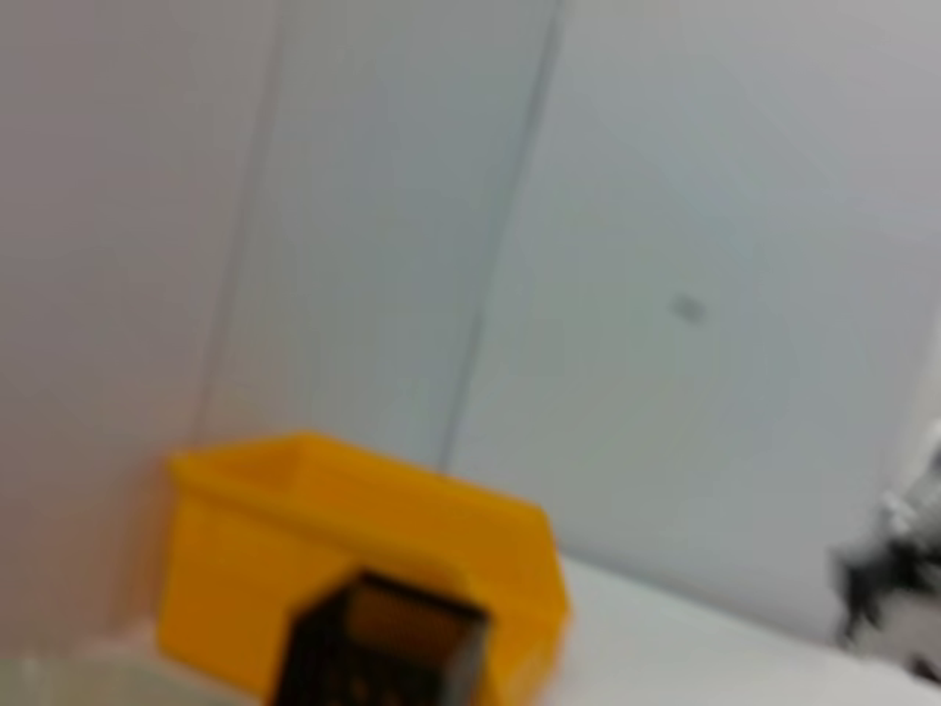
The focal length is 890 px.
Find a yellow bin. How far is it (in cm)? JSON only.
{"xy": [285, 515], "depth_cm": 47.4}
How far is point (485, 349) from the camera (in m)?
0.900
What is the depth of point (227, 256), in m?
0.524
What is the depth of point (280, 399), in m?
0.615
